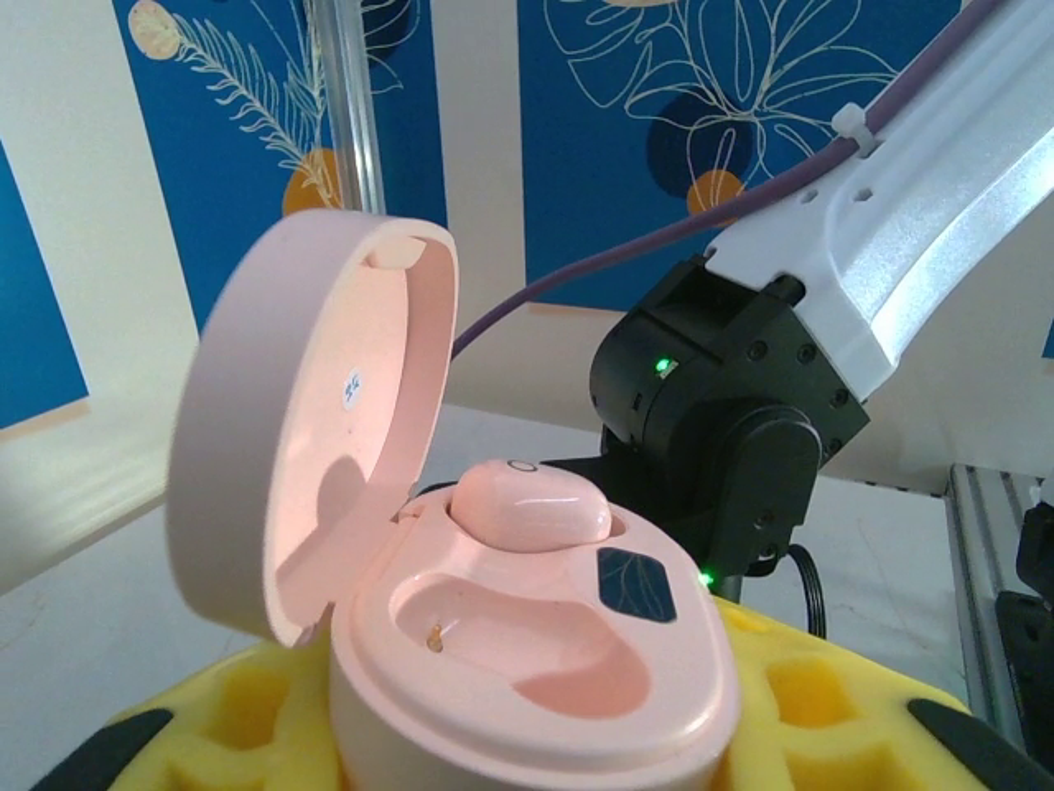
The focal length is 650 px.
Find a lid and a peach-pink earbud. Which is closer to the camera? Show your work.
Lid: at (335, 272), depth: about 5.8 cm
Peach-pink earbud: at (517, 506), depth: about 8.5 cm
Depths: 5.8 < 8.5
Answer: lid
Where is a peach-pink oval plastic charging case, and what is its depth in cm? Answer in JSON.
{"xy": [514, 651], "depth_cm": 6.8}
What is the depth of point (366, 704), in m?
0.06
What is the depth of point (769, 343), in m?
0.19
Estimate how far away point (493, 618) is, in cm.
7.2
